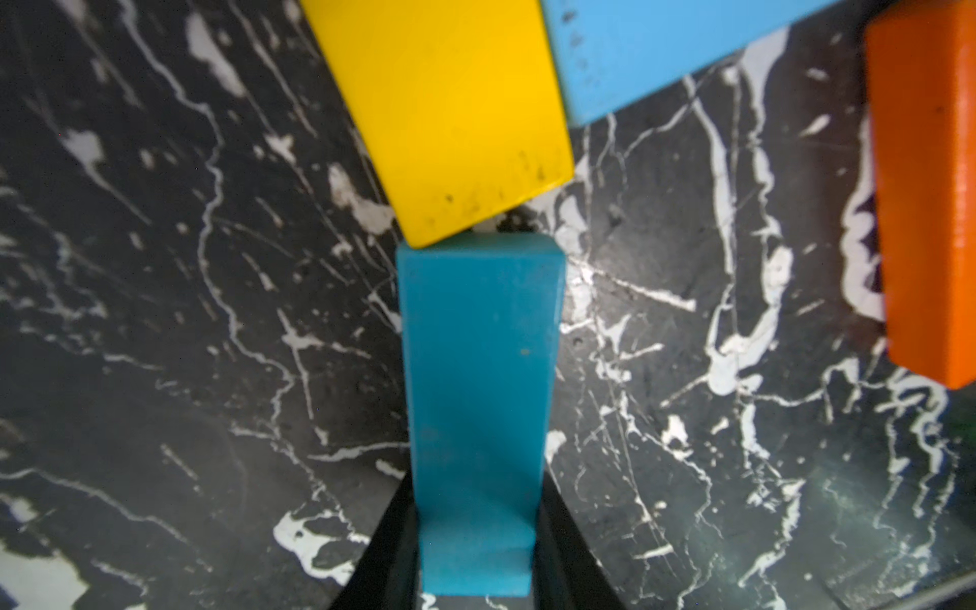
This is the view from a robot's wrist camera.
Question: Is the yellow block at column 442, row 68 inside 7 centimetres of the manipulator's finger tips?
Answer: No

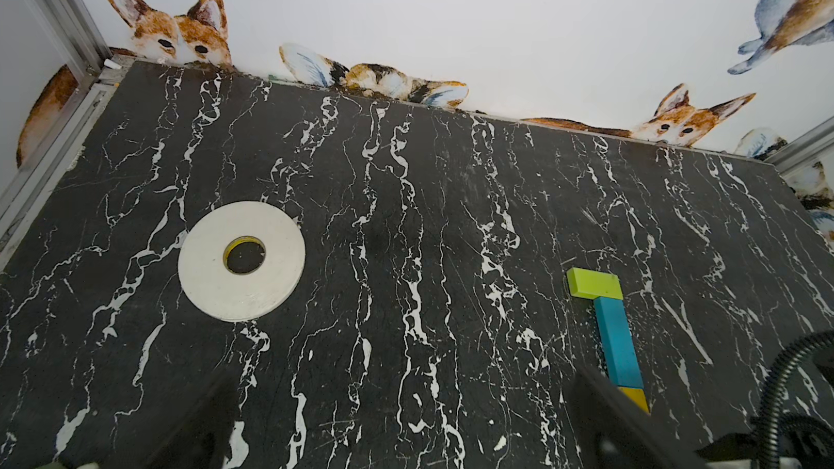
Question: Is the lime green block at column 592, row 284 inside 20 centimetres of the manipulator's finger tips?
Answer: No

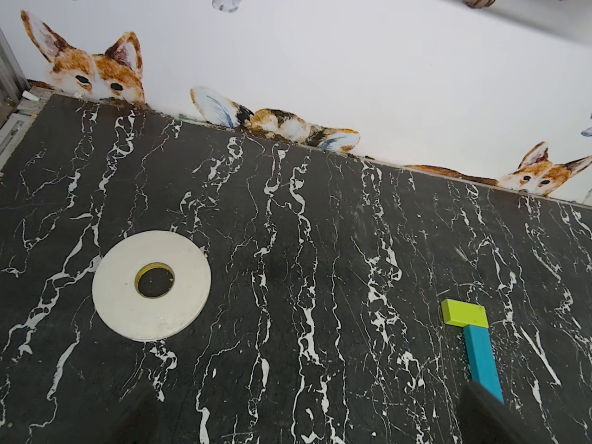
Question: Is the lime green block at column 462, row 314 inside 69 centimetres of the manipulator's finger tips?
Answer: Yes

